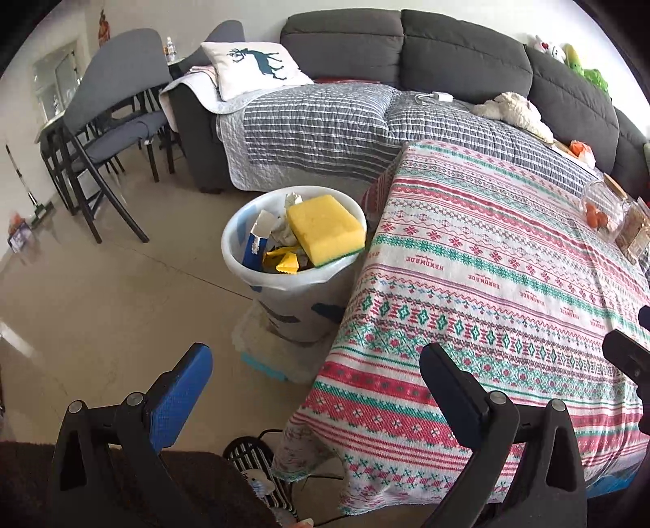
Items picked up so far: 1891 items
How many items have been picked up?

1891 items

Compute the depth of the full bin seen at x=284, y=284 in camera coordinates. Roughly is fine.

26 cm

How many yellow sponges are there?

There is one yellow sponge.

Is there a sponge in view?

Yes, there is a yellow and green sponge.

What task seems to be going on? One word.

Tidying

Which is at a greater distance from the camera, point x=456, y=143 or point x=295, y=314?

point x=456, y=143

